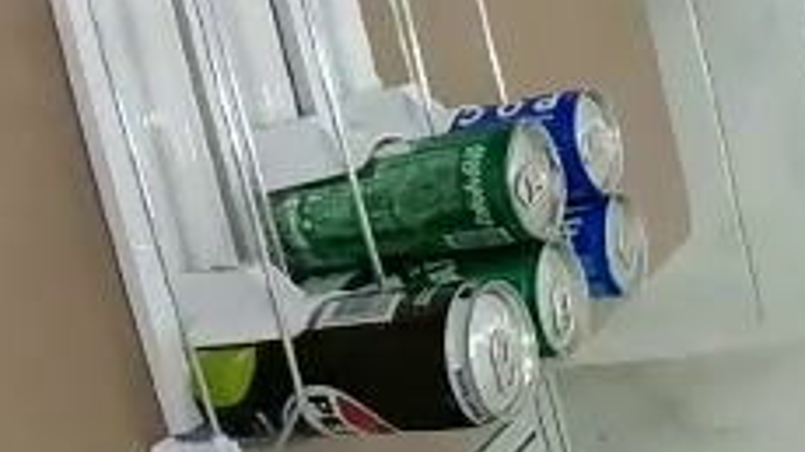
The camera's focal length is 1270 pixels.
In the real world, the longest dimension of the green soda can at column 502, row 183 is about 13.0 cm.
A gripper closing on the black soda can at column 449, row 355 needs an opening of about 5.2 cm.
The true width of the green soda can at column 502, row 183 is 4.7 cm.
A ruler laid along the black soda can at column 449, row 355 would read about 13.4 cm.
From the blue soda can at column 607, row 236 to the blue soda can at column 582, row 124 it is 5.4 cm.
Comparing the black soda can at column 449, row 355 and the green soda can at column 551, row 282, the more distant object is the green soda can.
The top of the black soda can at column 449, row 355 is 14.8 cm above the tabletop.
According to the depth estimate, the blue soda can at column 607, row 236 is 59.4 cm from the camera.
